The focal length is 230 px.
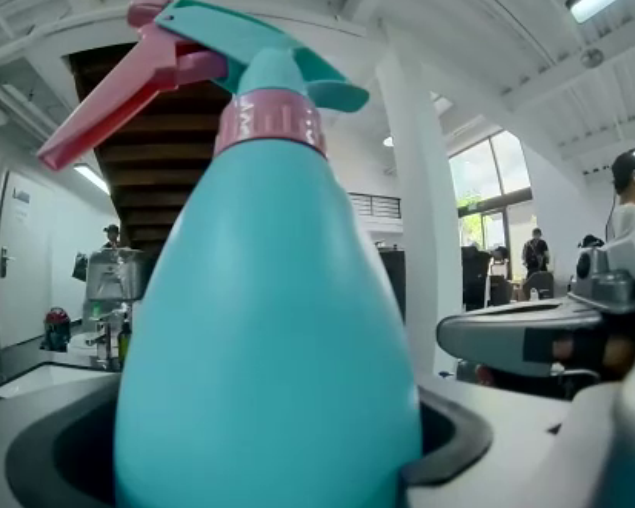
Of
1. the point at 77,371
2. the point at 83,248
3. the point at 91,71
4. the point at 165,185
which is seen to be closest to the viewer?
the point at 77,371

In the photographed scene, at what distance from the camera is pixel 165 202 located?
2041mm

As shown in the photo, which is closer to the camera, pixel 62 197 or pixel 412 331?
pixel 412 331

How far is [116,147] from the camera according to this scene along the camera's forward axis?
4.906 feet

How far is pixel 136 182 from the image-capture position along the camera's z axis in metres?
1.744

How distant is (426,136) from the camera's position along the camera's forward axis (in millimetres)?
1259

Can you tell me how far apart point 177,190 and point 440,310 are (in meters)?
2.488

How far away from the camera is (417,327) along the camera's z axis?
4.152ft

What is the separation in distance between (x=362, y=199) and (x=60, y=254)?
7.986 m

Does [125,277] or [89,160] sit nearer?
[125,277]

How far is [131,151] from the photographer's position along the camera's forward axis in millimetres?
1556

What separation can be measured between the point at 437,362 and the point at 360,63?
6.587 feet

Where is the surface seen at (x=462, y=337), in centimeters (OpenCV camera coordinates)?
(9.6, 5.3, 14.1)

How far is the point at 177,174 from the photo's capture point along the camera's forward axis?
6.263 feet

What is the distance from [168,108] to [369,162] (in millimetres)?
7443

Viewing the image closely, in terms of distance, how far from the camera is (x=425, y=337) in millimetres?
1213

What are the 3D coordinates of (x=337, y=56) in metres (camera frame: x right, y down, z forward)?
(0.203, -1.391, 1.388)

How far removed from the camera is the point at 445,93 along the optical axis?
1.709 m

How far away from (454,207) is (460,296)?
19.37 inches

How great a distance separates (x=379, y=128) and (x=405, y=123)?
265.71 inches

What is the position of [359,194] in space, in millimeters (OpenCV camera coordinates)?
(1437, -2001, 7894)

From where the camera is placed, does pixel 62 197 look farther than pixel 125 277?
Yes

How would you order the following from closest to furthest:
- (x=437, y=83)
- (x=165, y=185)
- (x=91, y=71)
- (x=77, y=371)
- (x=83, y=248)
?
(x=77, y=371) → (x=91, y=71) → (x=437, y=83) → (x=165, y=185) → (x=83, y=248)
